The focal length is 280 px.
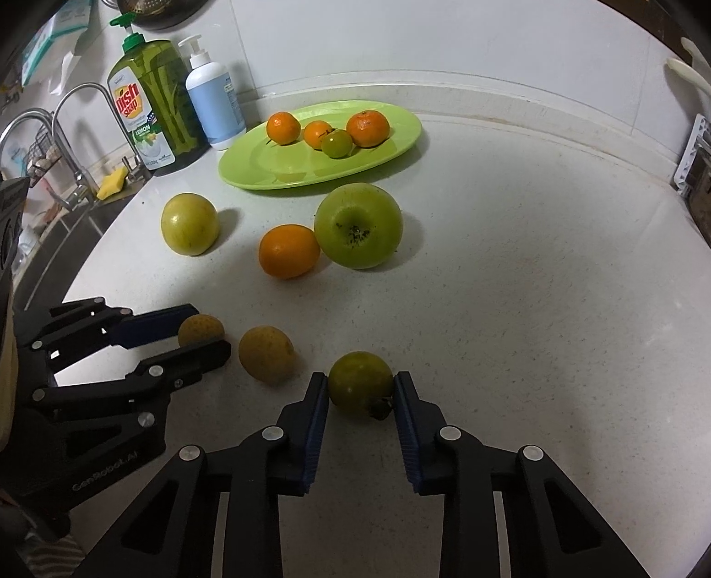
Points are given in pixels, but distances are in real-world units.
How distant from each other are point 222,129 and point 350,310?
33.5 cm

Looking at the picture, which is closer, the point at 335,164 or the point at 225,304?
the point at 225,304

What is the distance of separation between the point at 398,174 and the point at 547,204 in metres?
0.14

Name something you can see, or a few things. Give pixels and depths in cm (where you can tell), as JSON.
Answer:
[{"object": "dish soap bottle", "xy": [150, 103]}, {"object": "pump bottle", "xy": [214, 103], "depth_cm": 28.0}]

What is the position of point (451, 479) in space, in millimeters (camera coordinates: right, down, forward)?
(26, 51, 61)

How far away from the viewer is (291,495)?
6.2 centimetres

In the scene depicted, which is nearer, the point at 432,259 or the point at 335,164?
the point at 432,259

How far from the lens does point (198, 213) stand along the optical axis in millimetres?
183

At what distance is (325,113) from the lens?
1.066ft

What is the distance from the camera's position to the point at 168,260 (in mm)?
211

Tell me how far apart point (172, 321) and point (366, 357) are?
0.12 meters

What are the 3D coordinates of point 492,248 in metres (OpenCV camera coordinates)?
(0.092, -0.028, 0.173)

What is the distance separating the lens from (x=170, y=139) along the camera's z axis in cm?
29.5

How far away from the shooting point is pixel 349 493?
0.10 meters

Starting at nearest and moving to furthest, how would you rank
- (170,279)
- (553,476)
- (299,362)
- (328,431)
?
(553,476)
(328,431)
(299,362)
(170,279)

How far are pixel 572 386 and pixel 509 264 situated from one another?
0.09m

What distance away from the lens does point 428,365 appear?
0.436ft

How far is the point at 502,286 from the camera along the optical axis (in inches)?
6.09
